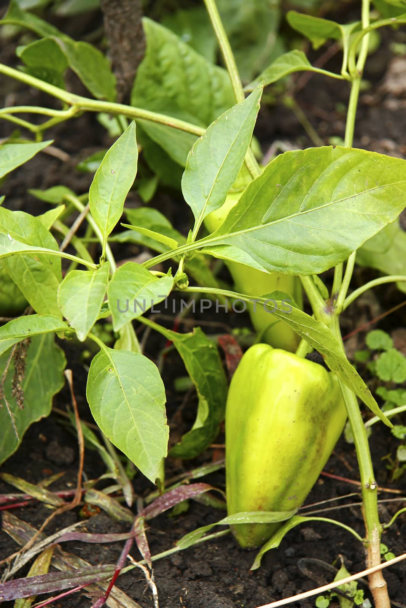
Question: Estimate the distance from the camera to the large green leaf at 178,89.
Answer: 0.532 metres

Question: Not the length, the width: how wide is the large green leaf at 178,89?
Answer: 0.064 metres

Question: width of the ripening pale green pepper at 278,433?
Answer: 0.054 metres

Question: Please tell me how long the ripening pale green pepper at 278,433 is.
Answer: 0.096 metres

Question: the green stem at 95,229, width
Answer: 0.004 metres

Question: Which is the far one, the thin twig at 74,228 or the ripening pale green pepper at 278,433?
Answer: the thin twig

Question: Which of the two, the green stem at 95,229 or the pepper leaf at 218,157, is further from the camera?
Answer: the green stem

Question: How far is it from the pepper leaf at 218,157 over to the large green leaf at 178,89?
Answer: 0.170 metres

